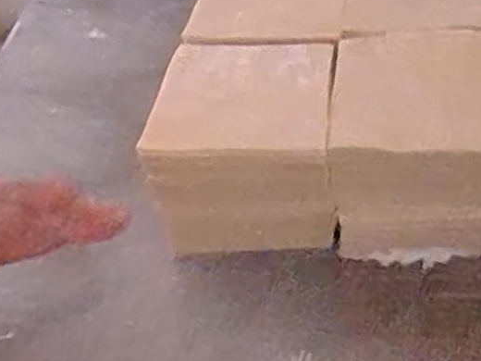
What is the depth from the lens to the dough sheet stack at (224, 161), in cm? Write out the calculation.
Edge pixels: (236, 45), (236, 252)
Physical size across the view ≈ 10.0 cm
Apparent size = 252 - 45 = 207 px
Focal length ≈ 740 px
Depth = focal length * physical size / apparent size = 740 * 10.0 / 207 = 35.7 cm
